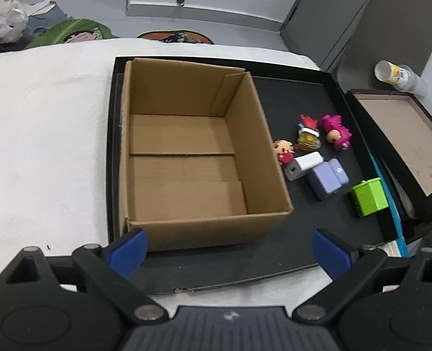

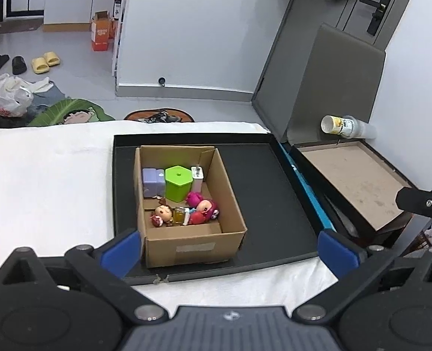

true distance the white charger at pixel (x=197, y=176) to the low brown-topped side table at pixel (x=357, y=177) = 55.9 cm
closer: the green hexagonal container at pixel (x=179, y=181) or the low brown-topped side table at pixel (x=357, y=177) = The green hexagonal container
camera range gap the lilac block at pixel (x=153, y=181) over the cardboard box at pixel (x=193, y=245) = 11.2 cm
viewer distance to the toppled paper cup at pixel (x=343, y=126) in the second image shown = 89.2 cm
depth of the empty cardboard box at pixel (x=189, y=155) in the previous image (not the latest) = 36.9 cm
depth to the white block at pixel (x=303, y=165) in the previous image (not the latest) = 37.8 cm
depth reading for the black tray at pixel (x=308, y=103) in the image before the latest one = 49.7 cm
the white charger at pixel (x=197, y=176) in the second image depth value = 54.4 cm
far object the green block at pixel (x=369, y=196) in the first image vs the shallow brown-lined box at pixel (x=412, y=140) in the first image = The shallow brown-lined box
